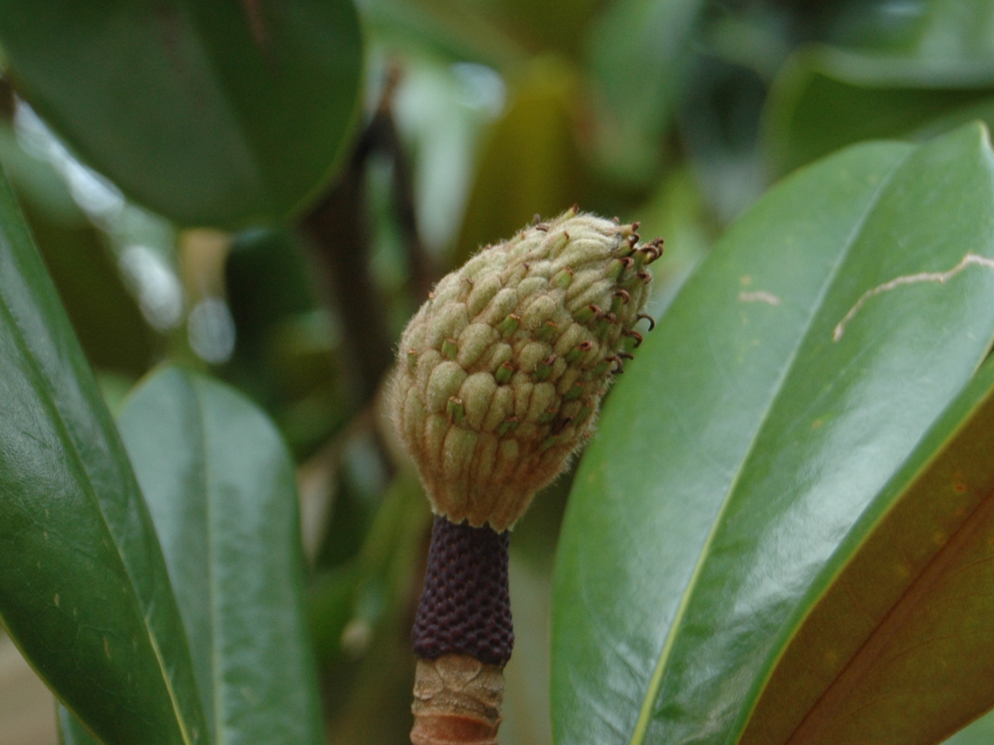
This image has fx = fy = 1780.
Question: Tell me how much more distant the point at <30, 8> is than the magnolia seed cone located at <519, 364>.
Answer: 13.9 centimeters.

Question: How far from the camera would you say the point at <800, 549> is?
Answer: 29.7 centimeters.

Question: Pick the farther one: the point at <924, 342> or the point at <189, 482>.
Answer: The point at <189, 482>.

